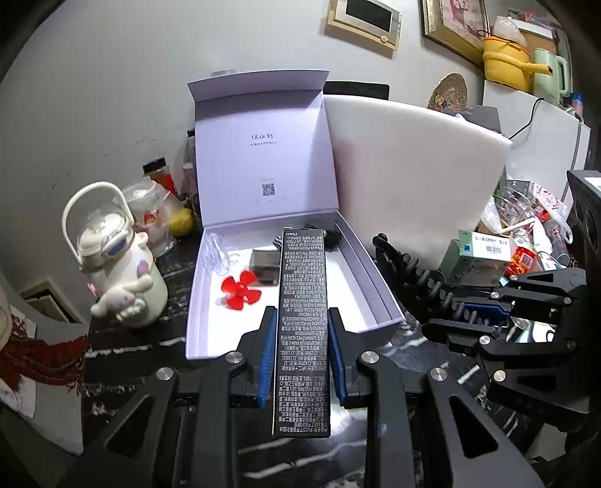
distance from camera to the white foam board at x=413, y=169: 26.8 centimeters
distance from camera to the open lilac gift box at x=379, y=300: 26.8 centimeters
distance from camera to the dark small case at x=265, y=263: 31.2 centimeters
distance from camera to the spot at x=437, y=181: 26.0 centimeters
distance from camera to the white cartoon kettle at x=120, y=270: 20.3 centimeters
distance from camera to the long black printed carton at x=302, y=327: 10.9 centimeters
